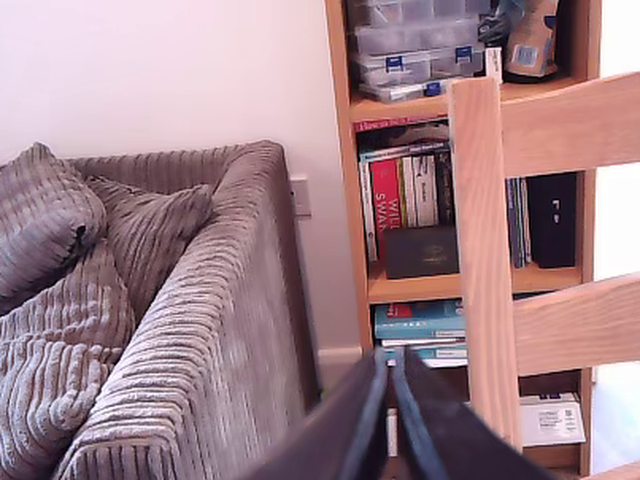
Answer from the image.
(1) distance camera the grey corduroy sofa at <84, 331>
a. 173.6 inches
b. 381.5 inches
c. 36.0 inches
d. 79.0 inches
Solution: c.
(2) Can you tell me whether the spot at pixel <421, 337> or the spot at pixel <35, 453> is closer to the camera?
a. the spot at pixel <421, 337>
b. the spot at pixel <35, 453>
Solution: b.
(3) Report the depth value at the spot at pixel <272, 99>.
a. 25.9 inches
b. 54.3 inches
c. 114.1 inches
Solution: b.
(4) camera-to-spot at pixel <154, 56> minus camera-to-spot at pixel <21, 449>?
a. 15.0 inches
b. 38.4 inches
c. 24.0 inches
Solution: c.
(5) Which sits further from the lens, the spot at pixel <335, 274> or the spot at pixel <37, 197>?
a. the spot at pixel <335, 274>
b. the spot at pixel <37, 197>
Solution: a.
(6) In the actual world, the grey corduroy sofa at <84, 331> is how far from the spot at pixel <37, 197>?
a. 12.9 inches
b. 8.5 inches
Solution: a.
